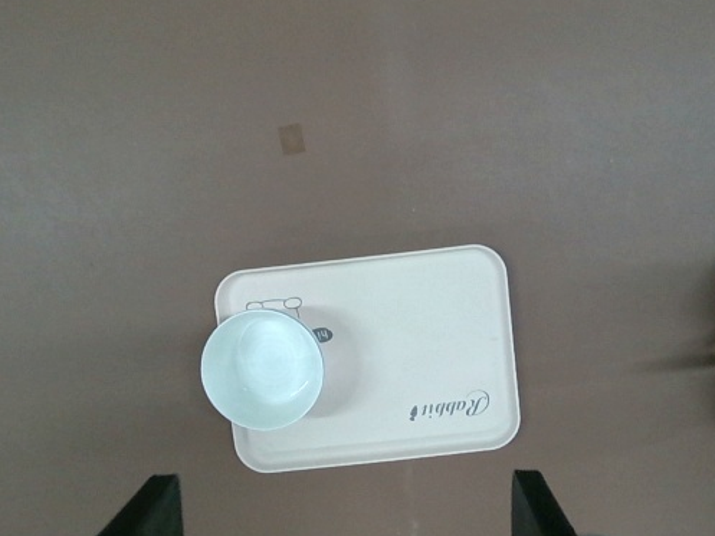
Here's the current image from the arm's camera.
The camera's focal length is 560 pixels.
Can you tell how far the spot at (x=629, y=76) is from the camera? 55.5 centimeters
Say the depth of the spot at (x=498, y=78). 56.3 centimeters
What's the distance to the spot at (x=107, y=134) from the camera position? 59.3 centimeters
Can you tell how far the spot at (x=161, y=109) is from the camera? 58.7 centimeters
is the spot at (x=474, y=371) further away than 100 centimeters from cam no
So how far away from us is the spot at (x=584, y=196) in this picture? 56.7 centimeters
